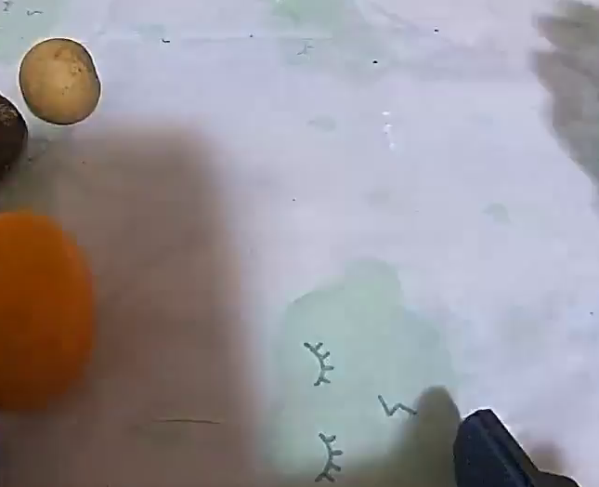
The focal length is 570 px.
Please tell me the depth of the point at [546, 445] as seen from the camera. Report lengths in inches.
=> ~4.6in
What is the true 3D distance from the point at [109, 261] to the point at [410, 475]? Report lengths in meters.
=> ~0.086m
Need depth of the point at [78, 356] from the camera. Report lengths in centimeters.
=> ~10.5cm
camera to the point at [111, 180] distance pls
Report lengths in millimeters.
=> ~150mm
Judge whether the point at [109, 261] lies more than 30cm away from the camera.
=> no
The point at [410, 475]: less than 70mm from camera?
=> no
